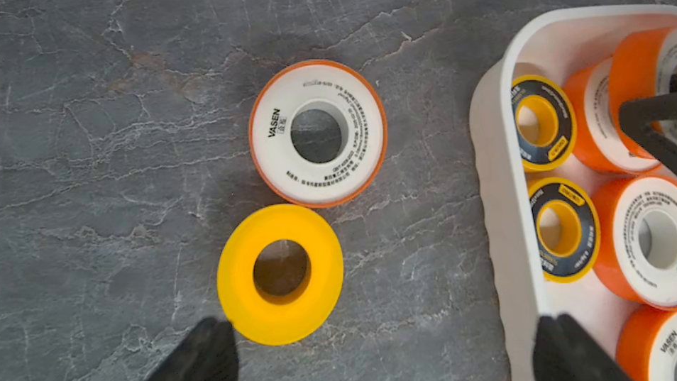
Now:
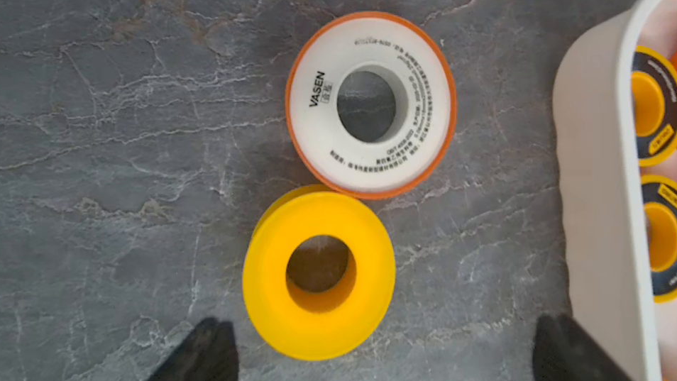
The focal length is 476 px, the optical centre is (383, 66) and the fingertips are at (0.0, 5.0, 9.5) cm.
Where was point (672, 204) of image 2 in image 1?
[571, 200]
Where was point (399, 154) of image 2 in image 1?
[343, 171]
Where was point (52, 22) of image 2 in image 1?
[57, 84]
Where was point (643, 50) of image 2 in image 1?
[535, 77]
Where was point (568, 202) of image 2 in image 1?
[487, 206]
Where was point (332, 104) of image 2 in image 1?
[286, 134]
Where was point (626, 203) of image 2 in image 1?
[517, 199]
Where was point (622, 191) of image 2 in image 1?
[513, 189]
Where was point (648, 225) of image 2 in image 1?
[553, 218]
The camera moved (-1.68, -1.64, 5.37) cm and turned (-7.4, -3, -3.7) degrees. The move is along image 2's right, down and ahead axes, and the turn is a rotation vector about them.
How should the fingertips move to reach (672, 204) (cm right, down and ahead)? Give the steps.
Match in image 1: (571, 200)
Lens distortion: small
With the camera's turn undone = (571, 200) rotated by (7.4, 3, 3.7) degrees = (587, 150)
Disparity in x = 587 − 672 = -85 px
Pixels from centre = 587 − 383 = 204 px
Depth = (focal length × move right − pixels from centre × move ahead) ÷ disparity = (476 × (-1.68) − 204 × 5.37) ÷ (-85) = (-799.68 − 1095.48) ÷ (-85) = -1895.16 ÷ (-85) = 22.3 cm
Right of the camera ≈ 13.5 cm
Down from the camera ≈ 6.1 cm
Offset = (right, down, depth) − fingertips = (13.5, 6.1, 22.3) − (0.0, 5.0, 9.5) = (13.5, 1.1, 12.8) cm
Would the fingertips close on that exact spot? no
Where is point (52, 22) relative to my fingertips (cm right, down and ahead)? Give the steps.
Match in image 1: (57, 84)
Lens distortion: small
With the camera's turn undone = (57, 84) rotated by (7.4, 3, 3.7) degrees = (92, 3)
Disparity in x = 92 − 52 = 40 px
Pixels from centre = 92 − 383 = -291 px
Depth = (focal length × move right − pixels from centre × move ahead) ÷ disparity = (476 × (-1.68) − (-291) × 5.37) ÷ 40 = (-799.68 − (-1562.67)) ÷ 40 = 762.99 ÷ 40 = 19.1 cm
Right of the camera = (x − centre x) × depth ÷ focal length = (52 − 383) × 19.1 ÷ 476 = -13.3 cm
Down from the camera = (y − centre y) × depth ÷ focal length = (22 − 66) × 19.1 ÷ 476 = -1.8 cm
Offset = (right, down, depth) − fingertips = (-13.3, -1.8, 19.1) − (0.0, 5.0, 9.5) = (-13.3, -6.8, 9.6) cm
Would the fingertips close on that exact spot? no
